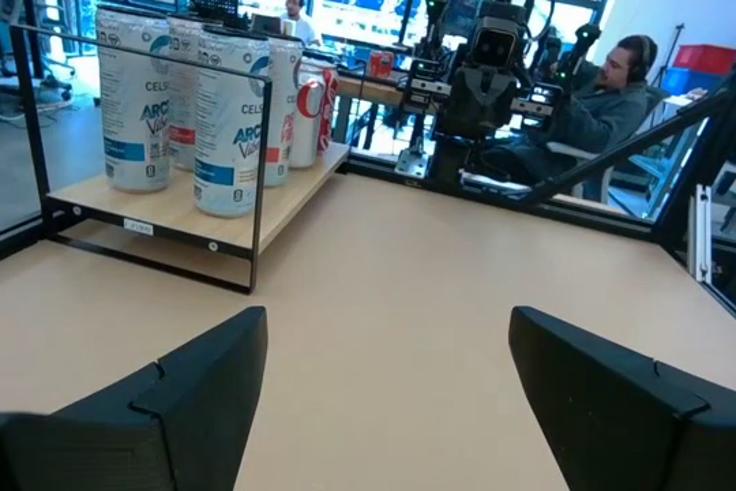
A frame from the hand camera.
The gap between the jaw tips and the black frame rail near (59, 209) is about 44 cm.
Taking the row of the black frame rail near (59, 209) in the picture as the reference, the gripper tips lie below it.
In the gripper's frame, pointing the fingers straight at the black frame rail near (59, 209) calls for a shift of 30 cm to the left and 5 cm down.
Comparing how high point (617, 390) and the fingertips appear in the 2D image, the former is lower.
